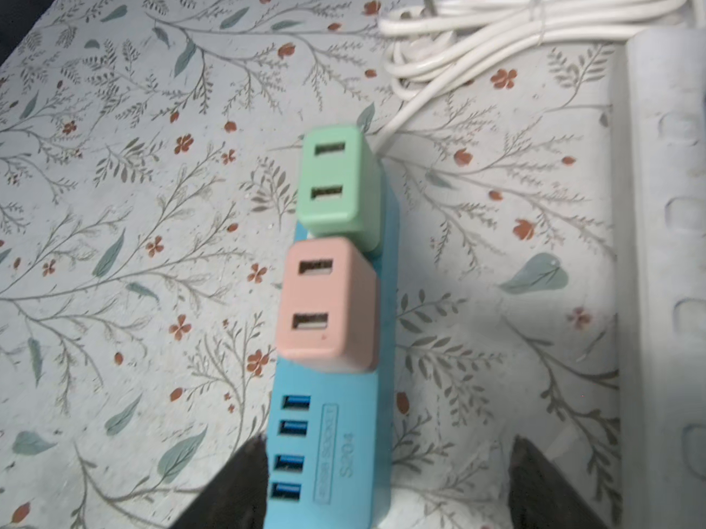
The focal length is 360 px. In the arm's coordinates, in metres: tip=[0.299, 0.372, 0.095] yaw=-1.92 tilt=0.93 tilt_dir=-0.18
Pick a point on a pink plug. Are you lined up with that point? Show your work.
Pink plug: pixel (327, 305)
Where the gripper would land if lowered straight down: (425, 448)
Offset right in the image ≈ -0.020 m
Offset up in the image ≈ 0.042 m
Image right, in the arm's axes = (cos(yaw), sin(yaw)) = (cos(-1.92), sin(-1.92)) = (-0.342, -0.940)
Image up, in the arm's axes = (-sin(yaw), cos(yaw)) = (0.940, -0.342)
Move = offset right * image right + offset up * image up = -0.020 * (-0.342, -0.940) + 0.042 * (0.940, -0.342) = (0.046, 0.004) m
Target = tip + move = (0.299, 0.372) + (0.046, 0.004) = (0.345, 0.376) m
Length of the move = sqrt(0.046^2 + 0.004^2) = 0.046 m
Lined up (within 0.02 m)? 0.046 >= 0.02, so no
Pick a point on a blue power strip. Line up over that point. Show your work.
Blue power strip: pixel (354, 507)
Where the gripper would land if lowered straight down: (425, 448)
Offset right in the image ≈ -0.024 m
Offset up in the image ≈ -0.018 m
Image right, in the arm's axes = (cos(yaw), sin(yaw)) = (cos(-1.92), sin(-1.92)) = (-0.342, -0.940)
Image up, in the arm's axes = (-sin(yaw), cos(yaw)) = (0.940, -0.342)
Move = offset right * image right + offset up * image up = -0.024 * (-0.342, -0.940) + (-0.018) * (0.940, -0.342) = (-0.009, 0.029) m
Target = tip + move = (0.299, 0.372) + (-0.009, 0.029) = (0.290, 0.401) m
Length of the move = sqrt((-0.009)^2 + 0.029^2) = 0.030 m
Already lined up (within 0.02 m)? 0.030 >= 0.02, so no
